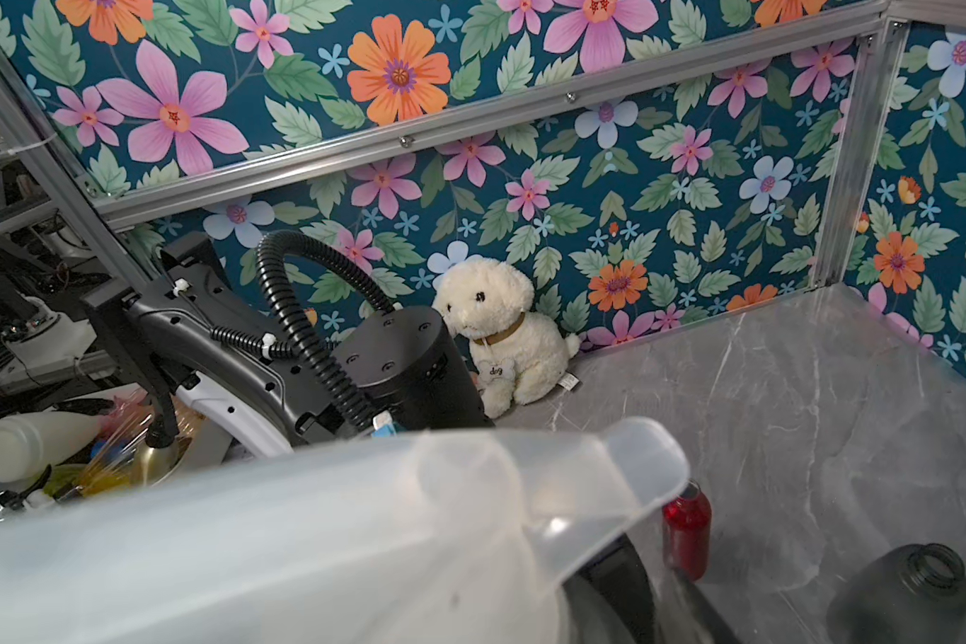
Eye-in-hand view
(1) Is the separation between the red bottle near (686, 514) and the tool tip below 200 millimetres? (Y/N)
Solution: N
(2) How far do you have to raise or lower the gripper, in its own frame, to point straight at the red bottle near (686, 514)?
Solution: down: 268 millimetres
